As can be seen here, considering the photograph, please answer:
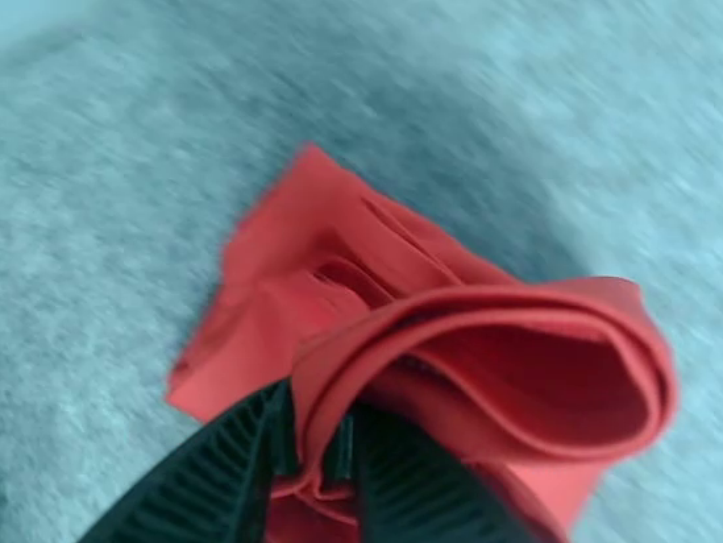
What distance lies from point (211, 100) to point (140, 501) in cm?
19.6

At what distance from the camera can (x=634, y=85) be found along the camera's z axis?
244 mm

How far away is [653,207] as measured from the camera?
24.0 centimetres

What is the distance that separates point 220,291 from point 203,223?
0.097 ft

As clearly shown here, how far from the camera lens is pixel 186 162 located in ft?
0.83

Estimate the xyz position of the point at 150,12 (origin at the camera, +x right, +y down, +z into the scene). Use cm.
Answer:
(-8.9, -10.9, 25.8)

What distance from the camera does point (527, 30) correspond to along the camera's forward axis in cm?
24.8

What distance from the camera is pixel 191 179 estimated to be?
25.2cm

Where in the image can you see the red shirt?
(520,390)

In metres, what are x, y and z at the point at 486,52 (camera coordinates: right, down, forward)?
(0.052, -0.091, 0.249)

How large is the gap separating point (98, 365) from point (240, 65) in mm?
138

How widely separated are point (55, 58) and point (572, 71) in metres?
0.22

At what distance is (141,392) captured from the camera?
24.7 centimetres

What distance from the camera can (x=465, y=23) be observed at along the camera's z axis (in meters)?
0.25

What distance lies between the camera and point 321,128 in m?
0.25
